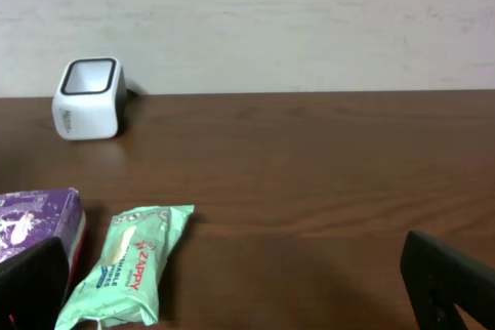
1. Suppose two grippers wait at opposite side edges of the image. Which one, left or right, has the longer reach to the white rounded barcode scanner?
Right
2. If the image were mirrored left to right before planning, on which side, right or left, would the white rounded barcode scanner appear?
Right
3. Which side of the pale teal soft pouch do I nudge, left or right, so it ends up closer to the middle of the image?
Left
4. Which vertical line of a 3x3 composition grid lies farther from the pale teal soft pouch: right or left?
Right
